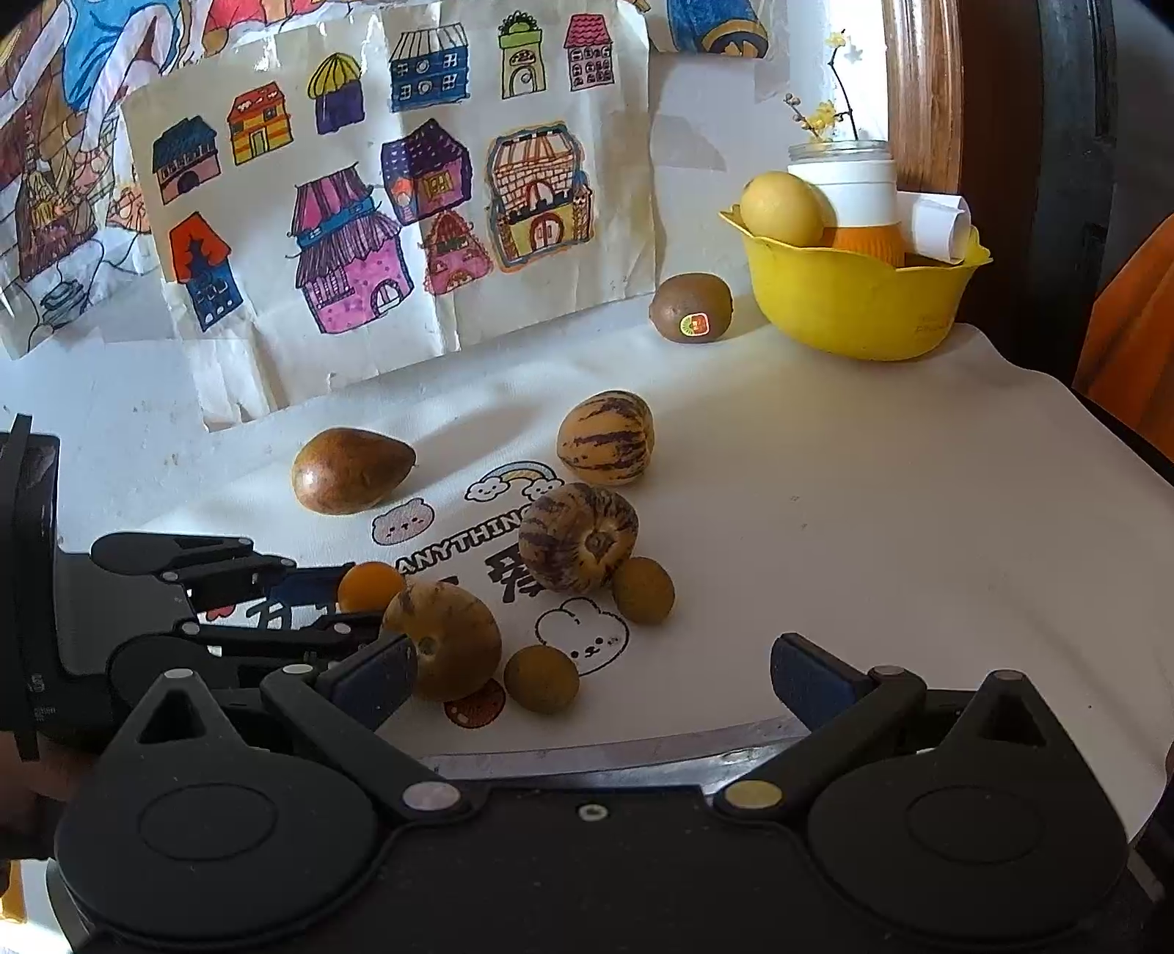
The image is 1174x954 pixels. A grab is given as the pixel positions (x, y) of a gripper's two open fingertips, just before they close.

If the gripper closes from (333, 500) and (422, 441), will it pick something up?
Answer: No

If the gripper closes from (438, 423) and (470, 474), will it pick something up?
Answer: No

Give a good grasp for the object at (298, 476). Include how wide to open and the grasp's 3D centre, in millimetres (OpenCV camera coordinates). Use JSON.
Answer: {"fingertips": [[292, 499], [421, 463]], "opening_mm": 87, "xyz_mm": [-142, -15, 304]}

